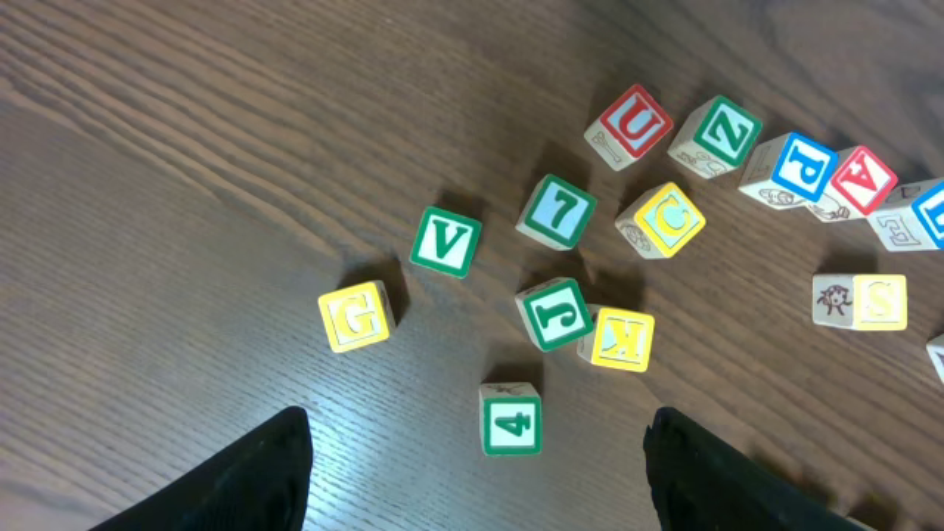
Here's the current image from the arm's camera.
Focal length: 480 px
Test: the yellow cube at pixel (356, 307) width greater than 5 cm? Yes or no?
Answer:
No.
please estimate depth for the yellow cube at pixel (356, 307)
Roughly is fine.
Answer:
About 24 cm.
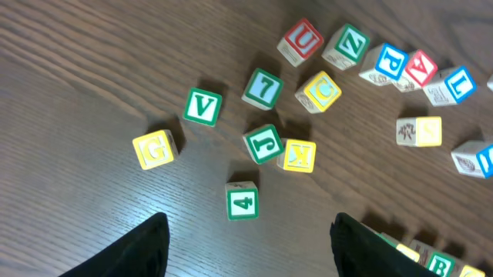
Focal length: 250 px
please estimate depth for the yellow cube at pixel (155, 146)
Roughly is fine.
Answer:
About 23 cm.
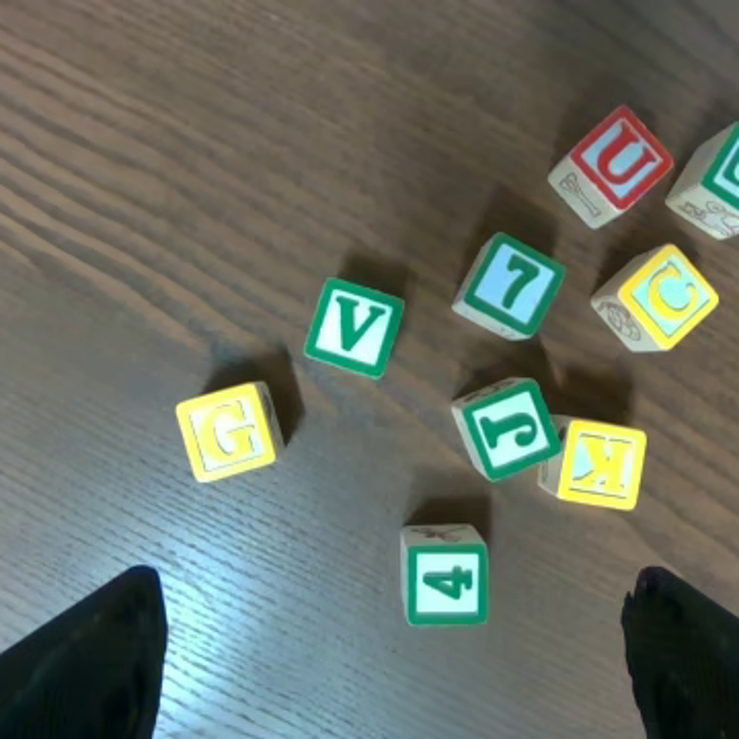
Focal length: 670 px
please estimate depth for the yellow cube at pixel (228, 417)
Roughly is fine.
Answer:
About 24 cm.
